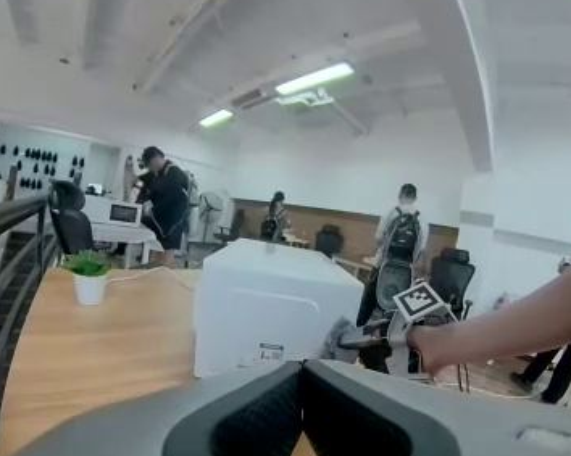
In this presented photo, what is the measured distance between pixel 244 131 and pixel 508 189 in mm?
5742

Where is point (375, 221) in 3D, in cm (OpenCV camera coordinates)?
(138.1, -10.5, 362.0)

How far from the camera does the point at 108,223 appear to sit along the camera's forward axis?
2.218m

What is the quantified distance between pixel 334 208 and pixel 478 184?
2.249 metres

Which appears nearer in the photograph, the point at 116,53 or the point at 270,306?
the point at 270,306

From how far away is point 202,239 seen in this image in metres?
6.081

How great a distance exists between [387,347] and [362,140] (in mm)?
4106

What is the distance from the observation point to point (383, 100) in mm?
3372

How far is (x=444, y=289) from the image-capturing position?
248.0 centimetres

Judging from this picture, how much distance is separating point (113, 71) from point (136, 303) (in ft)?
19.408

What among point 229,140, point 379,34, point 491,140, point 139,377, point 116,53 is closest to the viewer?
point 139,377

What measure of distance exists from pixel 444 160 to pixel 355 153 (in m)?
1.466

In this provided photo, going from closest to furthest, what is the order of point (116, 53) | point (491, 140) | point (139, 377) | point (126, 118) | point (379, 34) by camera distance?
point (139, 377) < point (491, 140) < point (379, 34) < point (116, 53) < point (126, 118)

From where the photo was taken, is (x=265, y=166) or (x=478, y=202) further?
(x=265, y=166)

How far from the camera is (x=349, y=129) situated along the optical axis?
4110 mm

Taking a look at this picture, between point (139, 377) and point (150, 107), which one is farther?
point (150, 107)

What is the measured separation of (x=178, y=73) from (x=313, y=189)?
348.4cm

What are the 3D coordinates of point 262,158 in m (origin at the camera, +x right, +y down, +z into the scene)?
(-0.554, -1.622, 5.600)

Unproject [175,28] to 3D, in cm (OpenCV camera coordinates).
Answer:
(-159.9, -284.0, 278.9)

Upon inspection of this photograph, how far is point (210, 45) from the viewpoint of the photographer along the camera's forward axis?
10.557 feet

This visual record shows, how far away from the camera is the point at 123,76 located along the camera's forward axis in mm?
4392

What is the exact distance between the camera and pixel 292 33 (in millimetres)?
2661

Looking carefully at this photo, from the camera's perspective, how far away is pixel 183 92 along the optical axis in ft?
16.017
